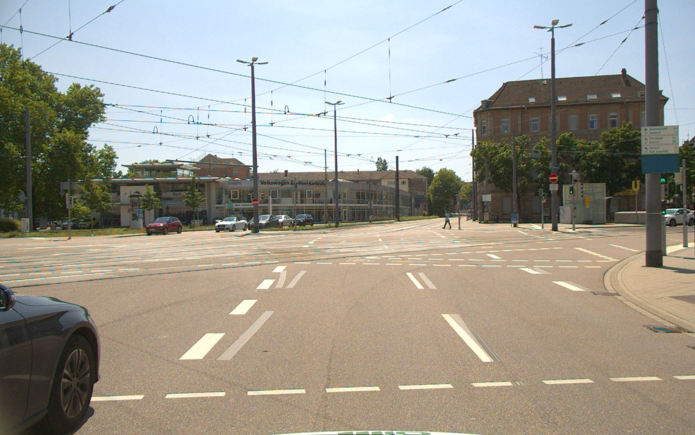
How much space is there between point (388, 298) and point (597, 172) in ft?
226

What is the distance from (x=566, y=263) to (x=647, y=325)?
28.2 feet

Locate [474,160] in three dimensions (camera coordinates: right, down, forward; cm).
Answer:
(1556, -661, 7532)

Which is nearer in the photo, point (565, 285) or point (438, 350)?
point (438, 350)

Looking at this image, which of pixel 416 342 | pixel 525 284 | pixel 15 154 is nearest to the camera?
pixel 416 342

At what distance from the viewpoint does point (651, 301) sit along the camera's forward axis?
34.6 ft

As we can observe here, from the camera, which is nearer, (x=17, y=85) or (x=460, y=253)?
(x=460, y=253)

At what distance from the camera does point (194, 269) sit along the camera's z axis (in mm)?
15446

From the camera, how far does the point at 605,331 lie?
8.00 m

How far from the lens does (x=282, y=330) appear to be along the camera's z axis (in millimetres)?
7915

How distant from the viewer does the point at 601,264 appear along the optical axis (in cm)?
1698

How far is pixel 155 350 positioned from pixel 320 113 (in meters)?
19.5

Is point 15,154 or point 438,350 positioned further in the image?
point 15,154

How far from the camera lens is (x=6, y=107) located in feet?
184

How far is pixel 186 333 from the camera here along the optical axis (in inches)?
306

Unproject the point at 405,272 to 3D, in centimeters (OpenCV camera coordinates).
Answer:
(136, 144, 1514)

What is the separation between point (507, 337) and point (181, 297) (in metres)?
6.24

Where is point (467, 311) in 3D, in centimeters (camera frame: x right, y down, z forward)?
(185, 150, 946)

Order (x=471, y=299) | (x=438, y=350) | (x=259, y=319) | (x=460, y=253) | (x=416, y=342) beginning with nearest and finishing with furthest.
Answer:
1. (x=438, y=350)
2. (x=416, y=342)
3. (x=259, y=319)
4. (x=471, y=299)
5. (x=460, y=253)

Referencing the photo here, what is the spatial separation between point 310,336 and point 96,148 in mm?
71379

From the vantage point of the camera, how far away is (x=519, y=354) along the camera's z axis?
6.57m

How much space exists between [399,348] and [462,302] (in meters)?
3.84

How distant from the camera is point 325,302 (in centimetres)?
1040
